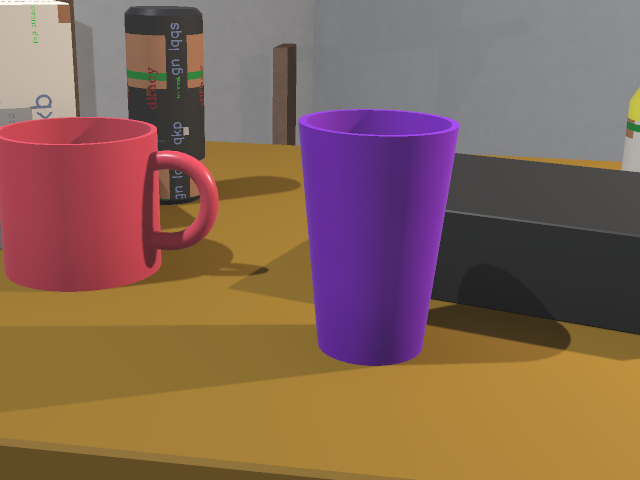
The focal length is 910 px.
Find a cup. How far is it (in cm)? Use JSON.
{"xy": [374, 227], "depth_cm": 36.5}
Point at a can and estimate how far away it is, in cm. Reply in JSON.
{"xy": [168, 86], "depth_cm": 61.1}
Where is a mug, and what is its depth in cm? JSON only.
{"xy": [90, 202], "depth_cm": 45.8}
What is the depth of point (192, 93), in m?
0.622
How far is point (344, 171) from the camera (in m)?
0.360
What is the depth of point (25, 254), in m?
0.469
